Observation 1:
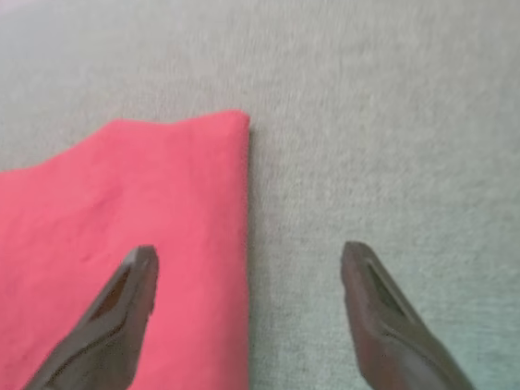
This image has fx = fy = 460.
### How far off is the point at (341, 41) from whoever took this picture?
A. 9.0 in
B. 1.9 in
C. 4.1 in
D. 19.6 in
A

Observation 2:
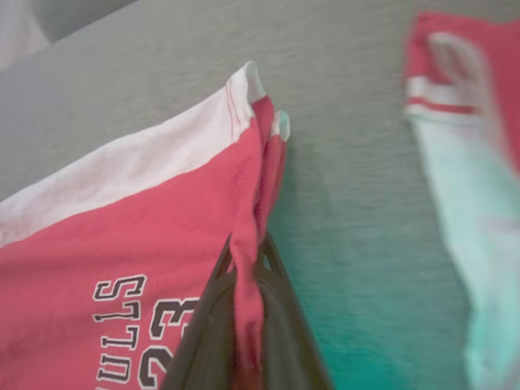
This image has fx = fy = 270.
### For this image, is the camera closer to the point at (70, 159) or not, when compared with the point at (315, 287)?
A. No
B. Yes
A

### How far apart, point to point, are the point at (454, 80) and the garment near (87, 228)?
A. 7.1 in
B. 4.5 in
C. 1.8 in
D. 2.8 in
A

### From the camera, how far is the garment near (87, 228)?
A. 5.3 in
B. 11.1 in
A

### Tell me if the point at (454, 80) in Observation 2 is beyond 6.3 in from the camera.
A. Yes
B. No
B

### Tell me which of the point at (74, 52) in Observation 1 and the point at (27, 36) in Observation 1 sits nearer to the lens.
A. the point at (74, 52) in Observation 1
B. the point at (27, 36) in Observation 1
A

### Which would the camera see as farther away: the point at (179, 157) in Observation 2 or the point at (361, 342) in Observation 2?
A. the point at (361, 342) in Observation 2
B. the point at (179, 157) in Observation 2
B

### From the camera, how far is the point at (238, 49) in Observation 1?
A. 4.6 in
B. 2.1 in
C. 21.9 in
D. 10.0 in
D

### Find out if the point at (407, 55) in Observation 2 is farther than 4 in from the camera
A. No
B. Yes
B

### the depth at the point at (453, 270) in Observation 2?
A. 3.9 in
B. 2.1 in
A

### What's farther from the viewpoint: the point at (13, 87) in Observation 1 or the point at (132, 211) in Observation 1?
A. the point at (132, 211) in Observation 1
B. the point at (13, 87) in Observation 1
B

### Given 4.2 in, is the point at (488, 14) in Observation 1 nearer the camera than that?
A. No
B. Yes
A

